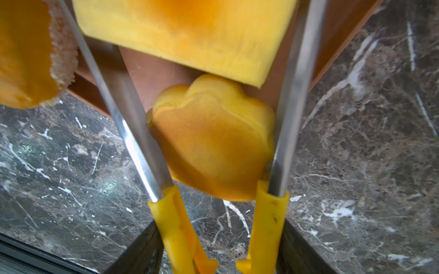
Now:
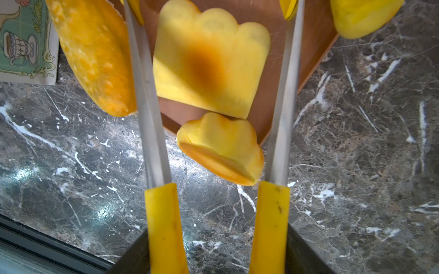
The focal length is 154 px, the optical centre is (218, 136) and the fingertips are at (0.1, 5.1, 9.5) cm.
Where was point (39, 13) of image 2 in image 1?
out of view
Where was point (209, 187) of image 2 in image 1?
[186, 196]
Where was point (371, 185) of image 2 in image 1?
[408, 205]
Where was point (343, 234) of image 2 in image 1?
[356, 259]
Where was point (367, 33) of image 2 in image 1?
out of view
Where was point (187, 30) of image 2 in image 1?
out of view
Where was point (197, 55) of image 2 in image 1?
out of view
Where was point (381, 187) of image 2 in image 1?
[421, 209]
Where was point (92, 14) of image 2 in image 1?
out of view
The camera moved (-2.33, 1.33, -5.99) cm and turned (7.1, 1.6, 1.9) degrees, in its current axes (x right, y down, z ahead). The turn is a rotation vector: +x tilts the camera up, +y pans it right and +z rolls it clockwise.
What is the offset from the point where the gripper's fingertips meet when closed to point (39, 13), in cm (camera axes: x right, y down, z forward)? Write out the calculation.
Match in image 1: out of view, so can't triangulate
Estimated depth ≈ 15.5 cm
Right of the camera ≈ -18.1 cm
Down from the camera ≈ -11.6 cm
Offset = (right, down, depth) − fingertips = (-18.1, -11.6, 15.5) − (0.1, 5.1, 9.5) = (-18.2, -16.7, 6.0) cm
Between the fingers? no
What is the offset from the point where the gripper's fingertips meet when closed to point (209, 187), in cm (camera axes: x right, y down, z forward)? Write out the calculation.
Match in image 1: (186, 196)
Lens distortion: small
Without the rotation = (186, 196) rotated by (-7.1, -1.6, -1.9) degrees = (182, 221)
Shift in y = 221 − 187 = 34 px
Pixels from centre = 221 − 136 = 85 px
Depth = (focal length × move down − pixels from centre × move ahead) / shift = (154 × 1.33 − 85 × (-5.99)) / 34 = (204.82 − (-509.15)) / 34 = 713.97 / 34 = 21.0 cm
Right of the camera ≈ -1.2 cm
Down from the camera ≈ 6.6 cm
Offset = (right, down, depth) − fingertips = (-1.2, 6.6, 21.0) − (0.1, 5.1, 9.5) = (-1.3, 1.5, 11.5) cm
Between the fingers? no
